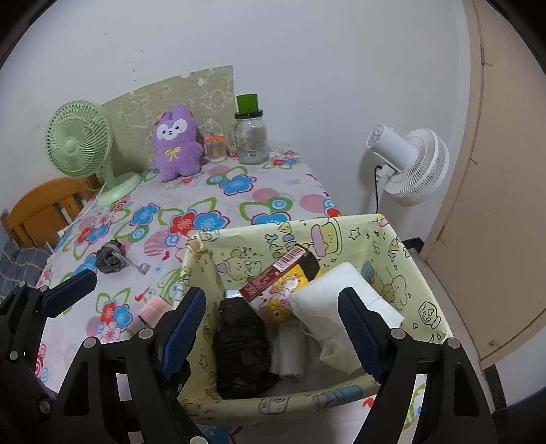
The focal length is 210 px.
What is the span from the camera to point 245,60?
19.24 inches

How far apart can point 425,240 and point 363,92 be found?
3.304 ft

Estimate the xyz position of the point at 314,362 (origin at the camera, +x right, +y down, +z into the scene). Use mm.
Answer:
(40, 131, 165)

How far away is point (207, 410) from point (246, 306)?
0.12 metres

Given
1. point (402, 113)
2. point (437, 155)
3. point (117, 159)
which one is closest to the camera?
point (437, 155)

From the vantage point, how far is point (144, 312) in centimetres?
22.3

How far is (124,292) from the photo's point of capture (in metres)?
0.25

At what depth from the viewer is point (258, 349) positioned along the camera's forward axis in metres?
0.16

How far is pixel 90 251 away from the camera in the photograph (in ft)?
1.08

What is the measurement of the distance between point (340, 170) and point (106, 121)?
0.78m

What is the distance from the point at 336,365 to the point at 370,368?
2.94 inches

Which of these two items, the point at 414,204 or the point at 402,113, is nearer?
the point at 414,204

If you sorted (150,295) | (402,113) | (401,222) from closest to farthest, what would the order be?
(150,295)
(402,113)
(401,222)

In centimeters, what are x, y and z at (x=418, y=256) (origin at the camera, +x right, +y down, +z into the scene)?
(96.5, 21.4, 115.6)

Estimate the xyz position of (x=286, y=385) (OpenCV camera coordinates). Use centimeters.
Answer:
(1.3, 14.8, 15.1)

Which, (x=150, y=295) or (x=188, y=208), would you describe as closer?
(x=150, y=295)

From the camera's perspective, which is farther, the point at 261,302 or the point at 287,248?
the point at 287,248

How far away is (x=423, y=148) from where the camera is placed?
1.693 ft

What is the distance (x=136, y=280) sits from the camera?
0.27m

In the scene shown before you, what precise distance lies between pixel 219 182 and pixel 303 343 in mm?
406

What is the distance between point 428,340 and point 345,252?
0.421 feet

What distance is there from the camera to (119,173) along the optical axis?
60.7 centimetres

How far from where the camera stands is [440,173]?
464 millimetres
